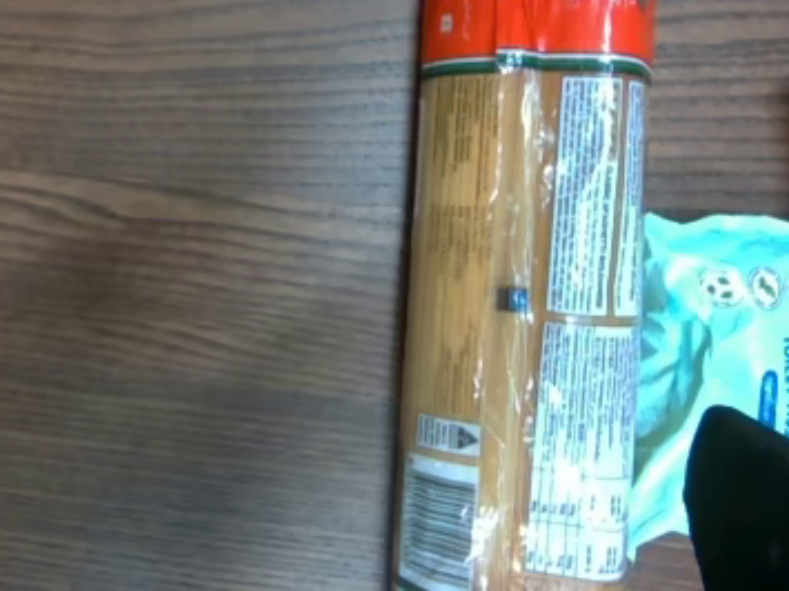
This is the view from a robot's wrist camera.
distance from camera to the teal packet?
around 0.242m

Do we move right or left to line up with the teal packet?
right

